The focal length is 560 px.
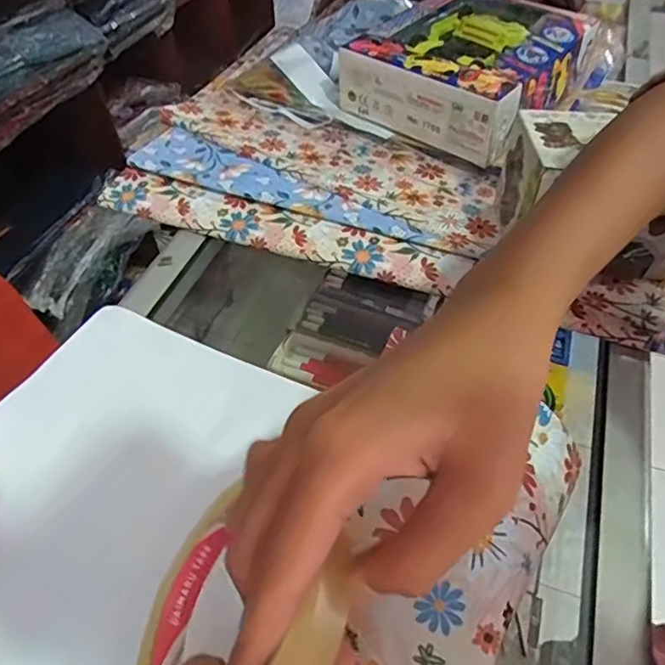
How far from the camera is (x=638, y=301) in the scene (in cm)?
39.1

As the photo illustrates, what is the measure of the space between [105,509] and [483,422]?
276 millimetres

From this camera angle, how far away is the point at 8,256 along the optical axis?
1.079 m

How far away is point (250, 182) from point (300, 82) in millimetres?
153

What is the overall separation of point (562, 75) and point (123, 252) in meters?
0.905

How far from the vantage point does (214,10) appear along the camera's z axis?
1.362 metres

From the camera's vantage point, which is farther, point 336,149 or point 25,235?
point 25,235

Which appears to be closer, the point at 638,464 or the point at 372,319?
the point at 638,464

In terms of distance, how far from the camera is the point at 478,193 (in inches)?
19.04

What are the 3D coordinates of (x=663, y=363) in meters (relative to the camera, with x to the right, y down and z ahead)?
(0.239, 0.022, 0.396)

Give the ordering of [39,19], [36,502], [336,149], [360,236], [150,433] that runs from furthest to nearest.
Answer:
[39,19], [336,149], [360,236], [150,433], [36,502]

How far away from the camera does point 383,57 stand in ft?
1.623

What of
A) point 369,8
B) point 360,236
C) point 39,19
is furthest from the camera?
point 39,19

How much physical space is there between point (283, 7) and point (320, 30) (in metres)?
1.212

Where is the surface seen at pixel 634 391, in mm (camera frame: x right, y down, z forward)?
(206, 40, 376)

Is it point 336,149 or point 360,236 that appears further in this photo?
point 336,149

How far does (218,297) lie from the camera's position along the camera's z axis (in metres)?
1.746

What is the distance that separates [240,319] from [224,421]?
142.3 centimetres

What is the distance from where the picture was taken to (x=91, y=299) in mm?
1137

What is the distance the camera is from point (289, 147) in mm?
528

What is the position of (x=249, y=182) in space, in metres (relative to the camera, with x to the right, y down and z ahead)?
(-0.073, -0.132, 0.486)

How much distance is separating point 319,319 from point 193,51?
1104mm

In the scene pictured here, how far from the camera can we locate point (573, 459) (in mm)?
273
